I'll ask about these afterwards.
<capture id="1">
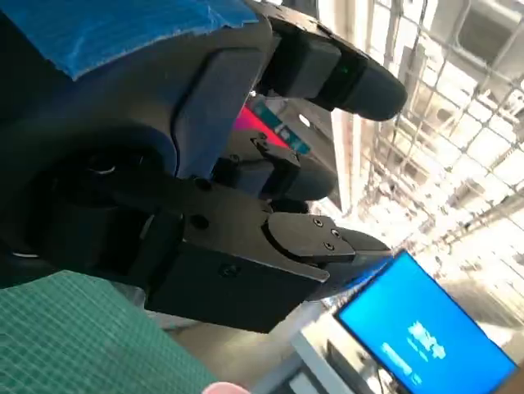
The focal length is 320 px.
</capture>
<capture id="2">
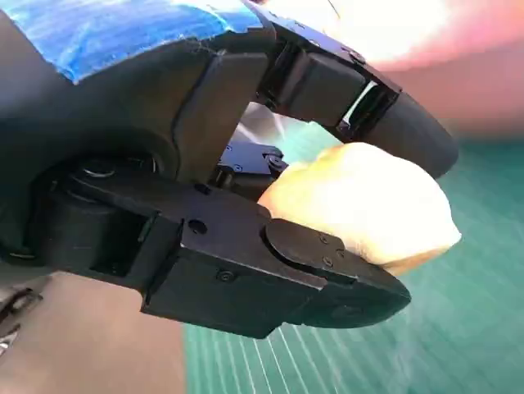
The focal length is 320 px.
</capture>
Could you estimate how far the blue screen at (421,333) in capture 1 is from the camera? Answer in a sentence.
The image puts the blue screen at (421,333) in capture 1 at a depth of 103.7 cm.

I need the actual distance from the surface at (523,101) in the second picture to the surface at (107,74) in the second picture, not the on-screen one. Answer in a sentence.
The distance from the surface at (523,101) in the second picture to the surface at (107,74) in the second picture is 19.6 cm.

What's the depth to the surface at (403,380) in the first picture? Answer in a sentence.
From where the picture was taken, the surface at (403,380) in the first picture is about 100.2 cm away.

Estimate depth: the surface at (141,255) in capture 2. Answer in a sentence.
Seen from the camera, the surface at (141,255) in capture 2 lies at a depth of 6.4 cm.

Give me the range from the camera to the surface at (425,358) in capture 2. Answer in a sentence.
The surface at (425,358) in capture 2 is at a depth of 14.6 cm.

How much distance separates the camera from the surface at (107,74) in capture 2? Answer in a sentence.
The camera sees the surface at (107,74) in capture 2 at a depth of 5.1 cm.

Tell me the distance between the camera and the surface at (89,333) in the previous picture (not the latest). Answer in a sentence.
Relative to the camera, the surface at (89,333) in the previous picture (not the latest) sits at a depth of 34.6 cm.

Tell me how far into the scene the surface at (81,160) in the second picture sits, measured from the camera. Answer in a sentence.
The camera is separated from the surface at (81,160) in the second picture by 5.8 cm.

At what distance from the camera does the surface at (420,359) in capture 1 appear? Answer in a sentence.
From the lens, the surface at (420,359) in capture 1 is about 101.6 cm away.

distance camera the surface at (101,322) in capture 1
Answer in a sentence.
From where the picture was taken, the surface at (101,322) in capture 1 is about 37.5 cm away.

